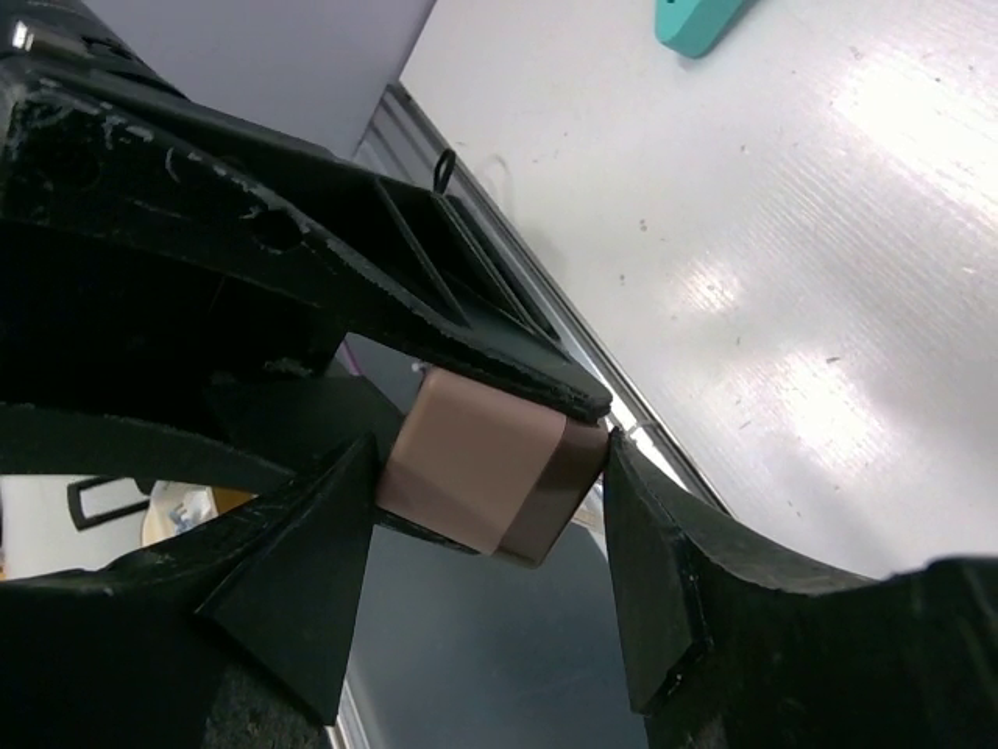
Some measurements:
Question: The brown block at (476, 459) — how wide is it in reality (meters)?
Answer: ~0.044m

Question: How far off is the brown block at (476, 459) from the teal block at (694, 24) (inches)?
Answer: ~14.9in

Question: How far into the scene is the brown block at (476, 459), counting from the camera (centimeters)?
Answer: ~13.6cm

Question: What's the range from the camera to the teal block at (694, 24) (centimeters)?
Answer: ~39.5cm

